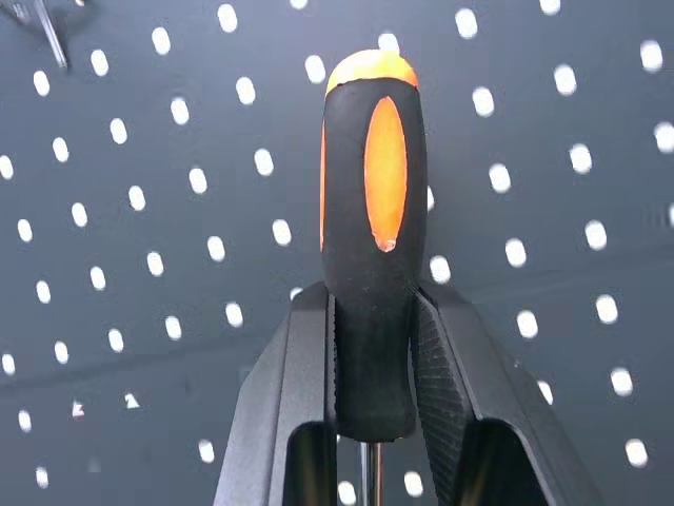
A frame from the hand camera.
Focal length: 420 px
Depth estimate for the surface at 646,182, please. Give it in cm.

12.7 cm.

How far away does the surface at 360,108 sit from the point where this was shot in cm?

8.0 cm.

what is distance between the surface at 360,108 and the screwdriver at 369,212
Give it in cm.

2.0 cm.

i need the depth for the screwdriver at 369,212
Give it in cm.

8.0 cm.

